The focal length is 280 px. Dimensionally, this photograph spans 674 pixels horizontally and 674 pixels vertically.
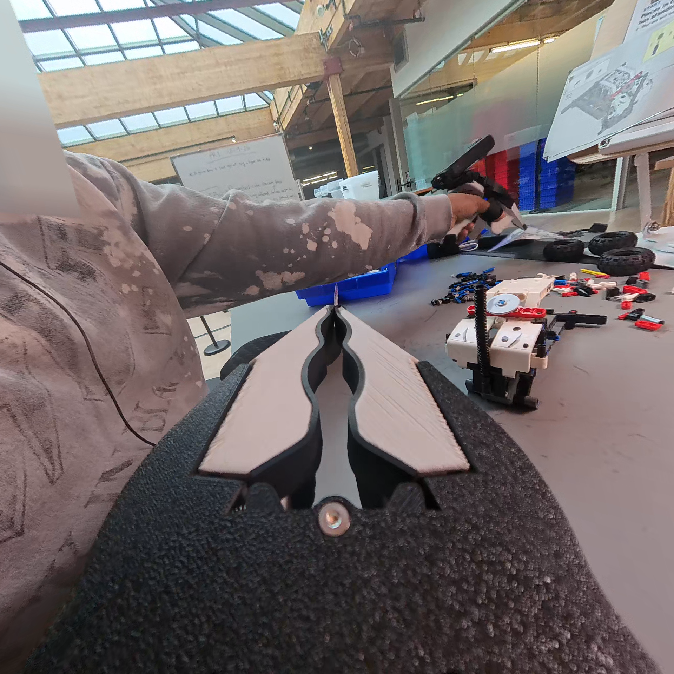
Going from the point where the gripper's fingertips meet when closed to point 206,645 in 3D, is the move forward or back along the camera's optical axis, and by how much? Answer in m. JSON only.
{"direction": "back", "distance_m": 0.114}

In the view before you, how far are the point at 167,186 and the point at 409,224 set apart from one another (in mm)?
334

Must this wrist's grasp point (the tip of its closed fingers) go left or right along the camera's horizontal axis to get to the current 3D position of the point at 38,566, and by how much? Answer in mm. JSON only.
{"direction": "left", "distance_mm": 134}

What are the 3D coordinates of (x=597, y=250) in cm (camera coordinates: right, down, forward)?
(41.9, -13.9, 45.5)

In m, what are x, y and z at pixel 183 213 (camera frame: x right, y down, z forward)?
(-0.176, -0.142, 0.324)

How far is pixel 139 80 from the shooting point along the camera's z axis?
13.692ft

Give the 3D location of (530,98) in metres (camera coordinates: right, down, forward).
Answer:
(2.470, -3.033, 3.601)

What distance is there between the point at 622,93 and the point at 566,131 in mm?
72

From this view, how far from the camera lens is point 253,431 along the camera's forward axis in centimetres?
7.2

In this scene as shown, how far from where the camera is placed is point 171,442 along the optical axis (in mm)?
70

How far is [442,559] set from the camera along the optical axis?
0.05 meters

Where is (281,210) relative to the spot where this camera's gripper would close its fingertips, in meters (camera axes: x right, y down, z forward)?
(-0.075, -0.154, 0.224)

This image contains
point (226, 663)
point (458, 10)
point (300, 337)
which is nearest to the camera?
point (226, 663)

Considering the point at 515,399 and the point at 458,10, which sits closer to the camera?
the point at 515,399

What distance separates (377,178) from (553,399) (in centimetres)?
500.2

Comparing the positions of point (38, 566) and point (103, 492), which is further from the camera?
point (103, 492)

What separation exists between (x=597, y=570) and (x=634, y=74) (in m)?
0.59

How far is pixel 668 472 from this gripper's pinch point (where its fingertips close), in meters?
0.21

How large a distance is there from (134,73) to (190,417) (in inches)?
249.18

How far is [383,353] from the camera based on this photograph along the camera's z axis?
0.10 metres

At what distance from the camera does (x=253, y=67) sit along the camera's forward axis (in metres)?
4.58

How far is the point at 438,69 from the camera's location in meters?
4.61

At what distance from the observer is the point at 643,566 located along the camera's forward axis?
0.438 feet

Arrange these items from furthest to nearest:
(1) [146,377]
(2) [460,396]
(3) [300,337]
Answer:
1. (1) [146,377]
2. (3) [300,337]
3. (2) [460,396]

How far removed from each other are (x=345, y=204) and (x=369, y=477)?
0.40 metres

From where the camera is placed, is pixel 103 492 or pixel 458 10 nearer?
pixel 103 492

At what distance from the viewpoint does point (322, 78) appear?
4.96 metres
